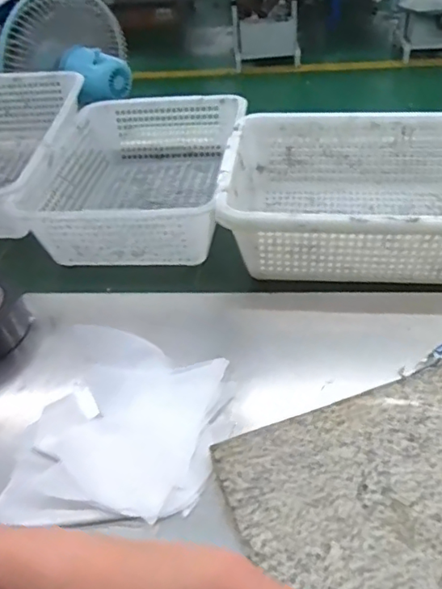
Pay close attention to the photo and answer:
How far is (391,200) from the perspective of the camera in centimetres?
86.3

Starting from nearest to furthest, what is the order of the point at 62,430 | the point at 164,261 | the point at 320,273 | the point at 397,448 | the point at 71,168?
the point at 397,448, the point at 62,430, the point at 320,273, the point at 164,261, the point at 71,168

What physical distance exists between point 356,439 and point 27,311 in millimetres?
432

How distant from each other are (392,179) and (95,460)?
633mm

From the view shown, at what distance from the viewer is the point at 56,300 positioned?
2.389 ft

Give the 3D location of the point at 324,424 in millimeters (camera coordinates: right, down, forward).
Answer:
(98, 123, 517)

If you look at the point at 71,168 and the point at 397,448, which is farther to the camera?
the point at 71,168

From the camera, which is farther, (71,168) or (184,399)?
(71,168)

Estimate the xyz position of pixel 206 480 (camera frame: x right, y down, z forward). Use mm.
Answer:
(-13, 171, 509)

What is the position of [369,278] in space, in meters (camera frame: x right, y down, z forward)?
(0.196, -0.022, 0.713)

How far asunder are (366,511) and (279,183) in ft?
1.948

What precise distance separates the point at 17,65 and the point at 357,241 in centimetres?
90.7

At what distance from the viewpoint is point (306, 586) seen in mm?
421

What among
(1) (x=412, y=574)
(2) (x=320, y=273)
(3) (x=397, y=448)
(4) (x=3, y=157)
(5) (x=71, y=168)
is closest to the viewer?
(1) (x=412, y=574)

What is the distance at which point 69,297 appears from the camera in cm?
72.8

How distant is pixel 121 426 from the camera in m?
0.562

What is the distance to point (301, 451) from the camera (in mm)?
503

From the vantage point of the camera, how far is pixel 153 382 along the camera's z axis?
0.605m

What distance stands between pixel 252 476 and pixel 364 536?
0.342 ft

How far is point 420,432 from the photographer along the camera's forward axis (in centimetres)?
50.4

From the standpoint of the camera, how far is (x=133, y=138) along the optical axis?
1033 millimetres

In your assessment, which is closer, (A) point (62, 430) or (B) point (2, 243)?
(A) point (62, 430)

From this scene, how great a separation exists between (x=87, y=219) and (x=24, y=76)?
1.806 ft
